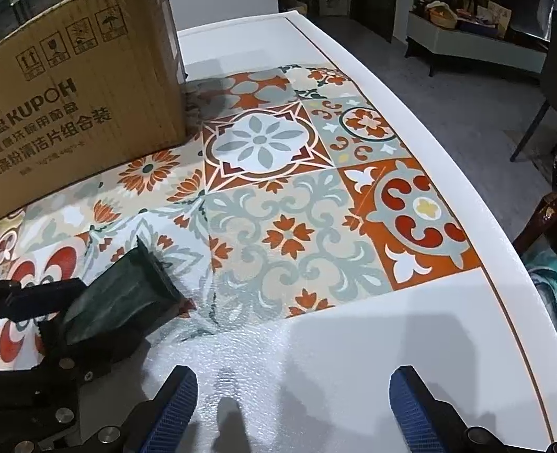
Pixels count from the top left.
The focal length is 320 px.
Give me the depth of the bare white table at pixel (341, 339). Around 5.7 in
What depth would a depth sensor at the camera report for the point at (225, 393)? Around 5.2 in
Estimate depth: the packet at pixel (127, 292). Around 5.9 in
